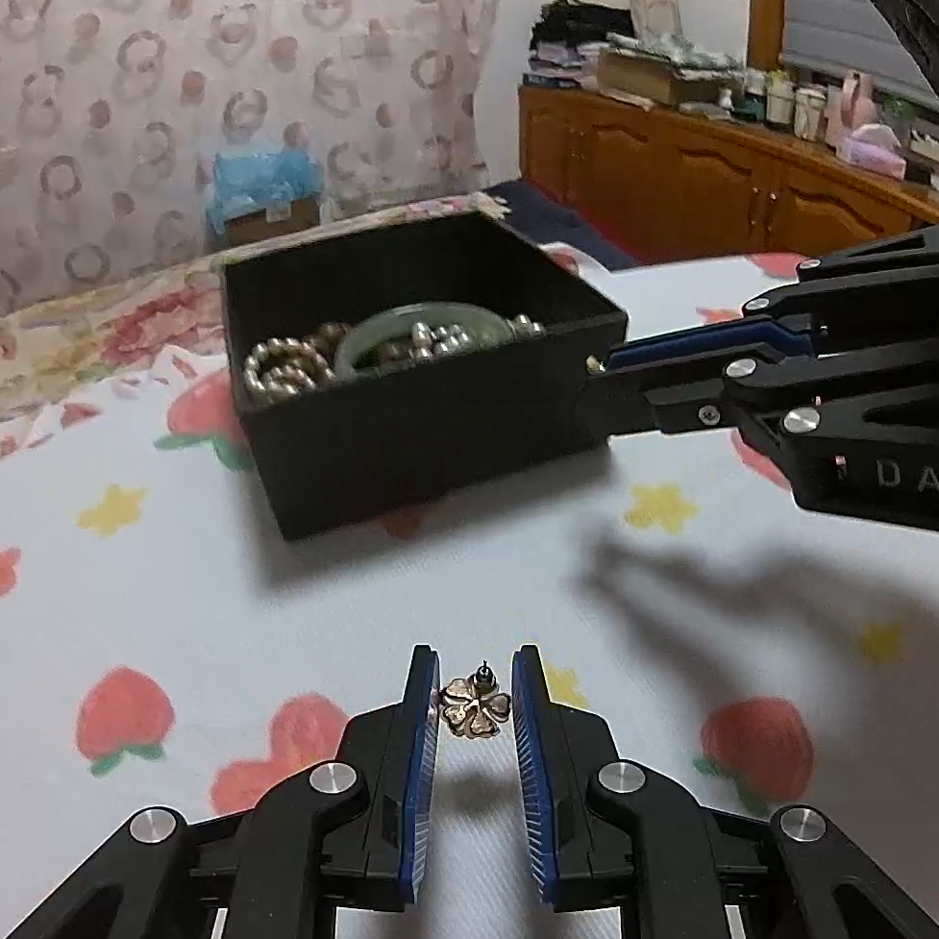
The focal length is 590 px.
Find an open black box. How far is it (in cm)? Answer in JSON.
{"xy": [421, 422], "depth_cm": 18.1}
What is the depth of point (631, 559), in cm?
18.7
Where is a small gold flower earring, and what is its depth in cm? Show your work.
Pixel: (476, 707)
Endpoints: (456, 678), (494, 735)
Size in the image = sqrt((494 - 456)**2 + (735 - 678)**2) = 69 px
Physical size ~ 1.5 cm
Depth = focal length * physical size / size in the image = 590 * 1.5 / 69 = 12.8 cm
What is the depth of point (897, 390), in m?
0.08
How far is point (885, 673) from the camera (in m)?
0.15
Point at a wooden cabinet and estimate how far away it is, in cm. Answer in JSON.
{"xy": [719, 172], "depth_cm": 127.1}
